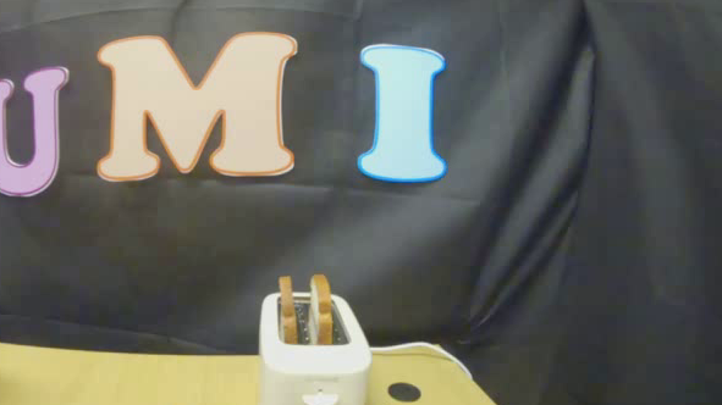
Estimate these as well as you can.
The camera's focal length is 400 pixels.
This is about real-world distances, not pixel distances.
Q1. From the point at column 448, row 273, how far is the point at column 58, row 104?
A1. 87.0 centimeters

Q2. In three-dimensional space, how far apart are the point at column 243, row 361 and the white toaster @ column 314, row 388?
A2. 29.3 centimeters

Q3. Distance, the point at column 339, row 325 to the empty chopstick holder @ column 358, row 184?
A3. I don't see the empty chopstick holder anywhere in the frame.

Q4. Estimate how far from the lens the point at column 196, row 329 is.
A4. 68.6 centimeters

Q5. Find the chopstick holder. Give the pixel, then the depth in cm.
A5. I don't see the chopstick holder anywhere in the frame.

